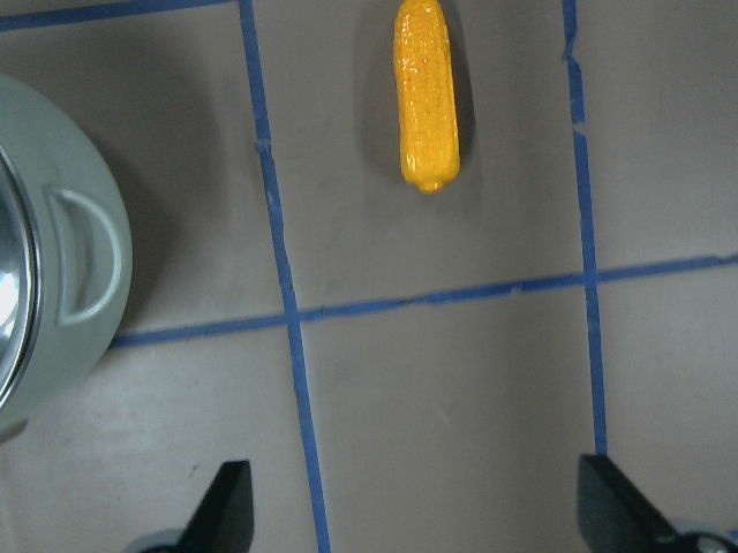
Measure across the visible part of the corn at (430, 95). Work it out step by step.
Real size ≈ 3.7 cm
Edges: (398, 97), (454, 94)
Apparent size = sqrt((454 - 398)^2 + (97 - 94)^2) = 56 px
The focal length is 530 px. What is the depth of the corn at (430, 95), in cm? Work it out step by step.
Depth = focal length * real size / apparent size = 530 * 3.7 / 56 = 35.0 cm
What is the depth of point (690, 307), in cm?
42.5
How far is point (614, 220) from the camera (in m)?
0.413
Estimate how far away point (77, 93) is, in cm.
38.3
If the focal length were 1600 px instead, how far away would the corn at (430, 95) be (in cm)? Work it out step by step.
Depth = focal length * real size / apparent size = 1600 * 3.7 / 56 = 105.7 cm
